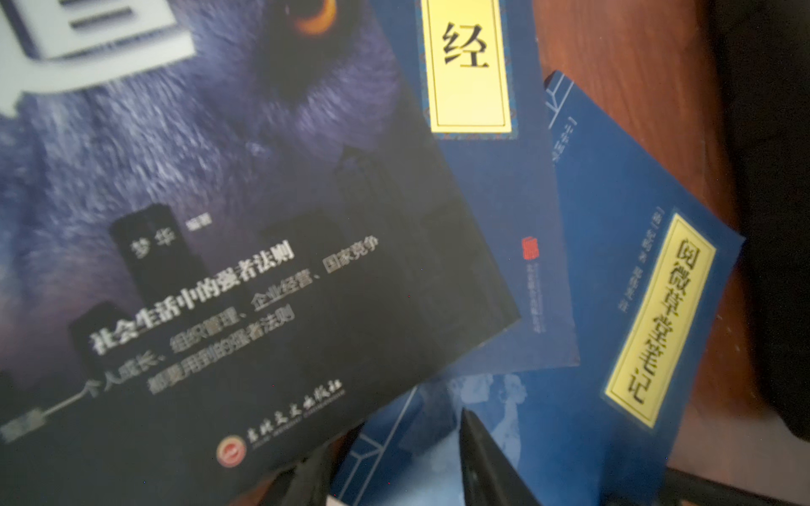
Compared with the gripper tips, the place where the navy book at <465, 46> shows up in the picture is higher.
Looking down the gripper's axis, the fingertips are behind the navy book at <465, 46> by 73 millimetres.
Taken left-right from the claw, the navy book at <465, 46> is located 26 millimetres right.
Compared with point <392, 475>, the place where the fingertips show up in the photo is higher.
